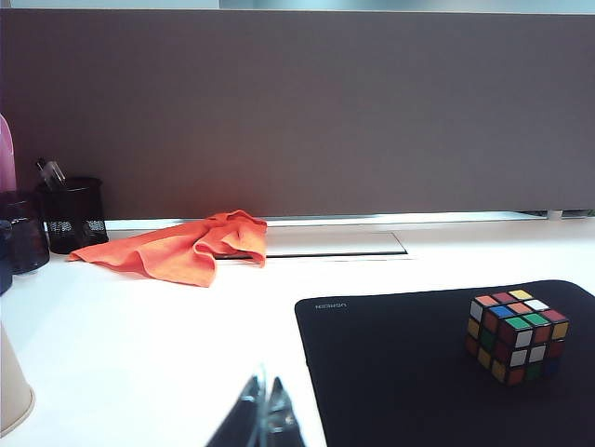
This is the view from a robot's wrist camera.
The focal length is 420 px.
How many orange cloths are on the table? There is one orange cloth on the table.
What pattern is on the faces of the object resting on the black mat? Its faces have a grid of small squares in mixed colours.
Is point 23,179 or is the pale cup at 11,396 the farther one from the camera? point 23,179
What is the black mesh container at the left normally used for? Holding pens and pencils.
